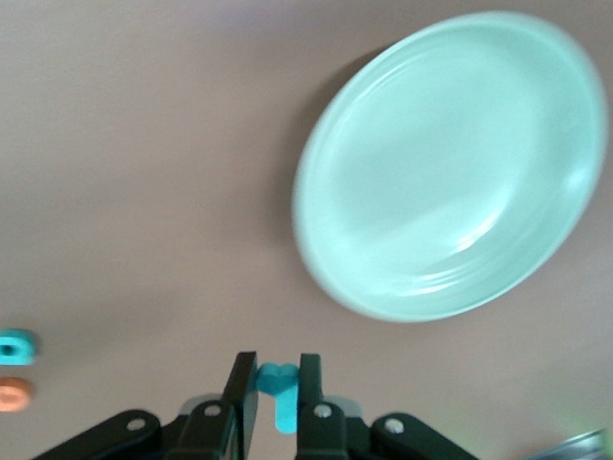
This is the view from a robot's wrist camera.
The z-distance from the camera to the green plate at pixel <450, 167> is 27.7 centimetres.
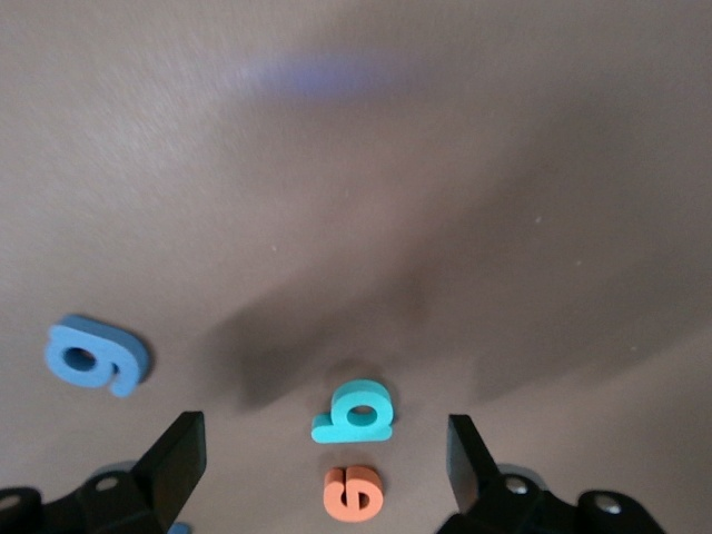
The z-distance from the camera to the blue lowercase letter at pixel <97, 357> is 15.4 centimetres.
